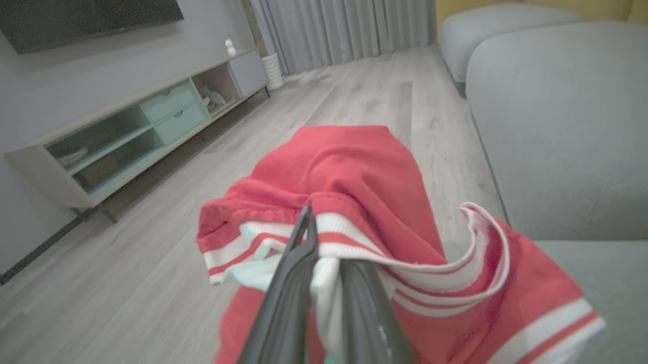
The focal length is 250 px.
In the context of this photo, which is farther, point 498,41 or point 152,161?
point 152,161

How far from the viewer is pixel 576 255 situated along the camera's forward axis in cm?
24.8

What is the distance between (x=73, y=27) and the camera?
130.2cm

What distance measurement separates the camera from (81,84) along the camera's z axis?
141.9 centimetres

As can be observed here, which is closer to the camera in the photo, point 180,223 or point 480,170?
point 480,170

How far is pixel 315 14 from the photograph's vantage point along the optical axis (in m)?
2.99

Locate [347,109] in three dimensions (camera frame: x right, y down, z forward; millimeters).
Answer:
(166, -609, 1800)

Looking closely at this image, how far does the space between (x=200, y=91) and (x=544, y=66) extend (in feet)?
7.48

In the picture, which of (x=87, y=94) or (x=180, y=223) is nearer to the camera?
(x=180, y=223)

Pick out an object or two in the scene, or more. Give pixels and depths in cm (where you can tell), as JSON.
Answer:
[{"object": "garment", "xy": [365, 172]}, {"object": "TV cabinet", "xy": [127, 136], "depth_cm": 141.6}]

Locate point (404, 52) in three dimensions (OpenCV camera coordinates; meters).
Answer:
(0.917, -1.628, 2.824)

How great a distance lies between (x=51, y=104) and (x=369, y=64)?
104.55 inches

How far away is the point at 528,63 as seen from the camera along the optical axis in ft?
2.28

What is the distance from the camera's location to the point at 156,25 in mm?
1768

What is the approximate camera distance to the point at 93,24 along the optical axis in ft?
4.56

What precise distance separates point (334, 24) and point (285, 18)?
0.66 meters

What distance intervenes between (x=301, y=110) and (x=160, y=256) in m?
1.49

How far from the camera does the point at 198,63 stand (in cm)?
221.0
